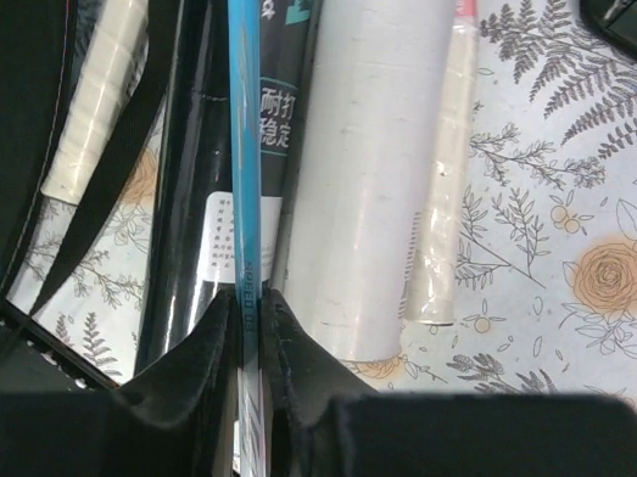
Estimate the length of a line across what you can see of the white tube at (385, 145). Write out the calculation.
Physical size ≈ 6.1 cm
Edges: (305, 133), (431, 153)
Size in pixels = √((431 − 305)² + (153 − 133)²) = 128 px
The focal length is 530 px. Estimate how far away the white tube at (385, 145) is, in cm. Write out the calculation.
Distance from the camera = focal length × physical size ÷ size in pixels = 530 × 6.1 ÷ 128 = 25.3 cm
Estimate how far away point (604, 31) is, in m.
0.275
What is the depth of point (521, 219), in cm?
30.2
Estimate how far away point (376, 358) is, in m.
0.257
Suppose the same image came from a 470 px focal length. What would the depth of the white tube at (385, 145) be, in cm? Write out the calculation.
Distance from the camera = focal length × physical size ÷ size in pixels = 470 × 6.1 ÷ 128 = 22.4 cm
